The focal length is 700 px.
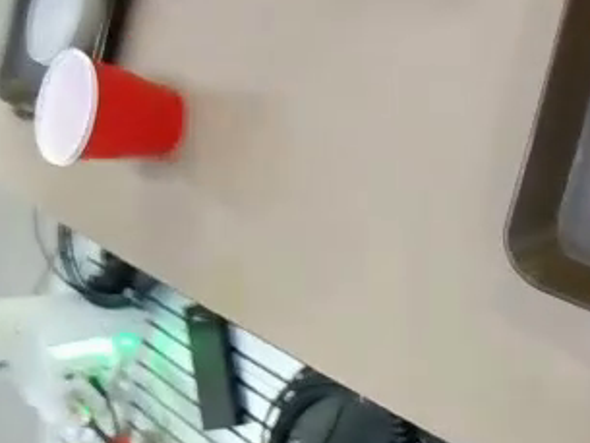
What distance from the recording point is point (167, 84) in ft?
2.13

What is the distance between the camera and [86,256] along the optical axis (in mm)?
934

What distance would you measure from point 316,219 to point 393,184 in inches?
2.82

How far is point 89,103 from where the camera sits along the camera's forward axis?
0.54 meters

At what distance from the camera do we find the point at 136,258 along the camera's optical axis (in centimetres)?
66.7

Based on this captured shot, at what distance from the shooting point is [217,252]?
22.95 inches

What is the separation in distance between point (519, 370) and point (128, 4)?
54.6 centimetres

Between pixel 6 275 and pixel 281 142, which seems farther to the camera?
pixel 6 275

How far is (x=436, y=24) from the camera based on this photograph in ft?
1.47

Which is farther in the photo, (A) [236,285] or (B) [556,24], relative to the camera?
(A) [236,285]

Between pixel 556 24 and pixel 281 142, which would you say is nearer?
pixel 556 24

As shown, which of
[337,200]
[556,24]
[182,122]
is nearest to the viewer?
[556,24]

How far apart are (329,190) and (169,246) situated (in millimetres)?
194

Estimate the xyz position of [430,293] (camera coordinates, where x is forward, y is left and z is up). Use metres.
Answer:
(0.437, -0.086, -0.045)

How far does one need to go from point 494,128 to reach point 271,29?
22.3 centimetres

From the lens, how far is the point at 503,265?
40.3cm

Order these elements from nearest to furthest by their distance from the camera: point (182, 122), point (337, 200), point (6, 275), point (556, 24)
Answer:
1. point (556, 24)
2. point (337, 200)
3. point (182, 122)
4. point (6, 275)

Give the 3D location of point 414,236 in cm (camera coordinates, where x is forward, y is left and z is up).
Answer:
(45.0, -7.7, -1.0)

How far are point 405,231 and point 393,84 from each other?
101 mm

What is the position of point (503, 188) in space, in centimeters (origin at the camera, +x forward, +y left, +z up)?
(40.7, -12.4, 2.1)

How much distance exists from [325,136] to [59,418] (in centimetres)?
61.5

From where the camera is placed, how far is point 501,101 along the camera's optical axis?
0.41 m

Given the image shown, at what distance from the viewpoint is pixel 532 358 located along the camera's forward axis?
386mm
